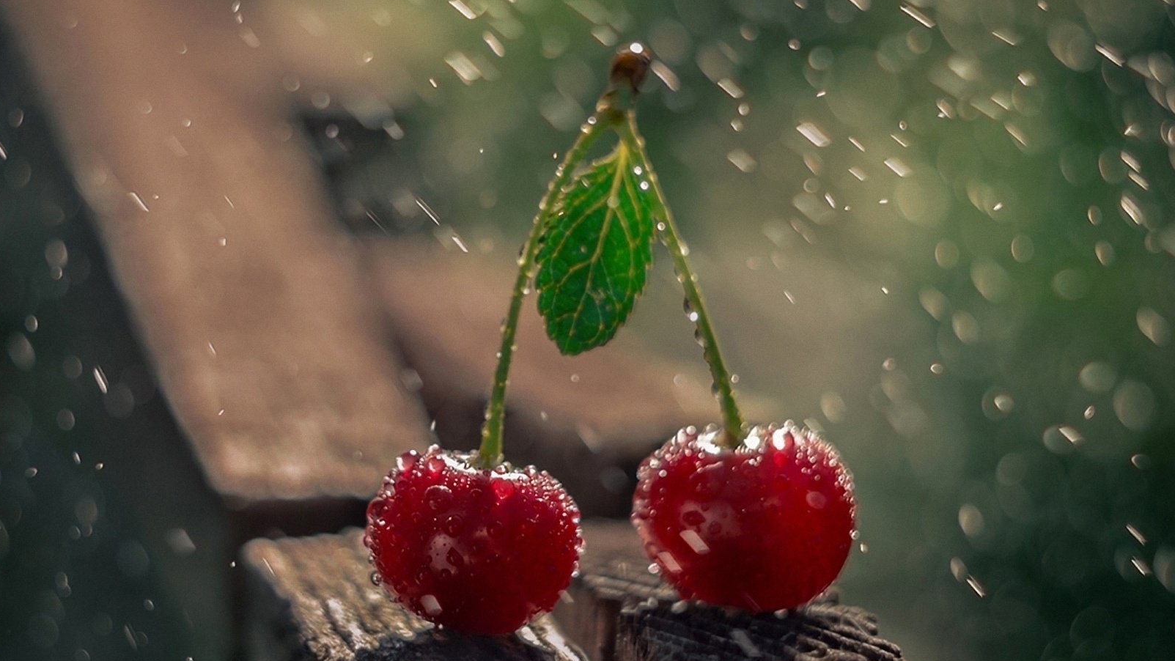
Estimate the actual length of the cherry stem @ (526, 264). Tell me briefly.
Estimated 41 millimetres.

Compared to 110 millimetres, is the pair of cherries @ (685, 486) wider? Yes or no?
no

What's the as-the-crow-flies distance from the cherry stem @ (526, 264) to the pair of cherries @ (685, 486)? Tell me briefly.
Roughly 31 millimetres.

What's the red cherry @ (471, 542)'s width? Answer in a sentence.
I'd say 22 millimetres.

